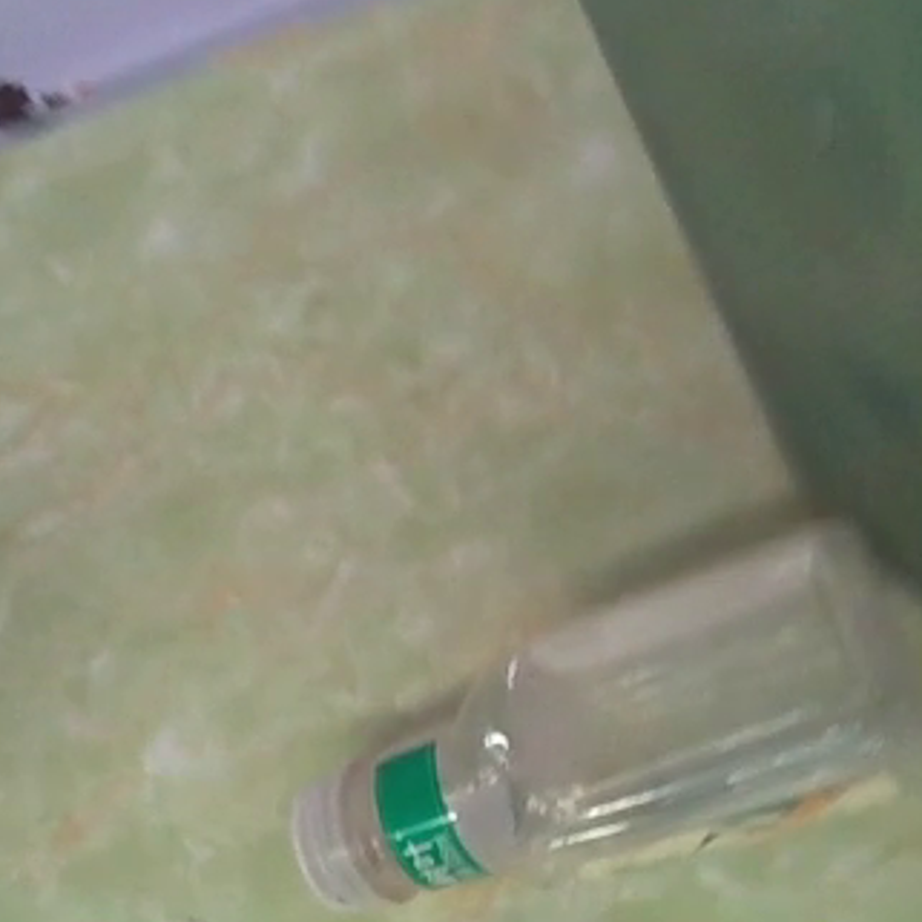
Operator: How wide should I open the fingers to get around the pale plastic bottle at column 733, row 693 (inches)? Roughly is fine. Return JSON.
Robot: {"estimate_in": 2}
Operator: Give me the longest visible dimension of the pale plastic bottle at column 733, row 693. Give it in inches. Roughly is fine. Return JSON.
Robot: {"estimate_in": 6}
